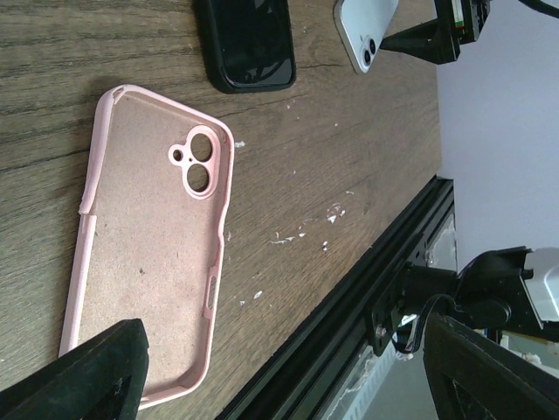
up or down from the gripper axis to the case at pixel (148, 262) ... Down.
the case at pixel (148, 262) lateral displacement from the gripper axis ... 6.9cm left.
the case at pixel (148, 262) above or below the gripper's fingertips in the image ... Above.
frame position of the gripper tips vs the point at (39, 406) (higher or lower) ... Higher.
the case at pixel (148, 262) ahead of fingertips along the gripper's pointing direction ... 7.5cm.
